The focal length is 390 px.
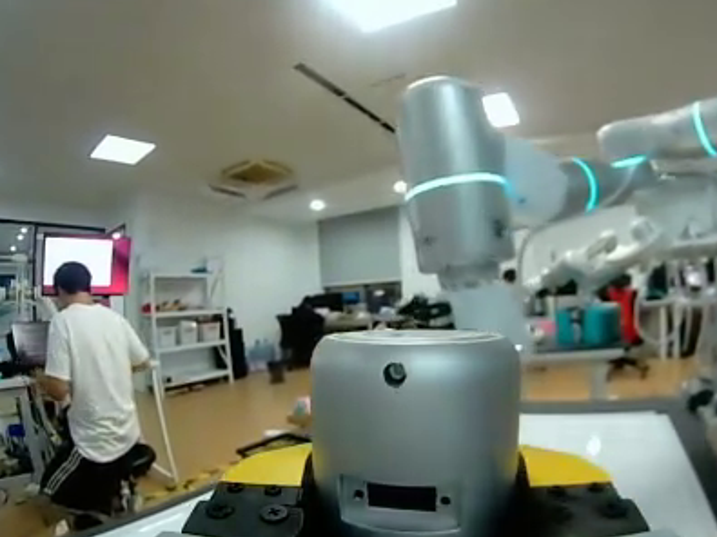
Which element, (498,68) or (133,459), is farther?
(498,68)

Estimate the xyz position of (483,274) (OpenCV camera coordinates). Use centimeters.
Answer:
(11.2, 0.5, 33.2)

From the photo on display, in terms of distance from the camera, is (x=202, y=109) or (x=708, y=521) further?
(x=202, y=109)

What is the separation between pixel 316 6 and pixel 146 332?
4113 millimetres

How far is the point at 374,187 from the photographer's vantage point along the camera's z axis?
199.65 inches

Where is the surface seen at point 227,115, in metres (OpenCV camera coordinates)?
(-1.156, -1.300, 2.990)

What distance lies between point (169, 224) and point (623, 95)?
538.3 centimetres

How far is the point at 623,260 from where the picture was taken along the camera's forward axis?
130.3 cm

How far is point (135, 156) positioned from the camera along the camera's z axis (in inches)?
136.80

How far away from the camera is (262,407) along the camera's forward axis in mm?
3604

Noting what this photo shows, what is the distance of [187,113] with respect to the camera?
9.406 ft

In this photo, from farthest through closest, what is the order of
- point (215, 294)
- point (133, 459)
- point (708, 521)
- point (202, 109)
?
point (215, 294)
point (202, 109)
point (133, 459)
point (708, 521)

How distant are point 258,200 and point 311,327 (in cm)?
204.6

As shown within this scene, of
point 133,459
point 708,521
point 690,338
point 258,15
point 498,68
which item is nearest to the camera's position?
point 708,521

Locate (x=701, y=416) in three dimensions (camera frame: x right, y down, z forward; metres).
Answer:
(1.677, 0.744, 1.238)

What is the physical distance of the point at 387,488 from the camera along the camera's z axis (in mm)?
68

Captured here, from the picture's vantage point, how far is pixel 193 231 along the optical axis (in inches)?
198.55

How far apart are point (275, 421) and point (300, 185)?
303.6 cm

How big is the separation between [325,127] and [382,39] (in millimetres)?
1359

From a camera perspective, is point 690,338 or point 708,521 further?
point 690,338

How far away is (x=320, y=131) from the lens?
3.482 meters

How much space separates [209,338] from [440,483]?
5.190 m

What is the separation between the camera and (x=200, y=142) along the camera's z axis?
11.257ft
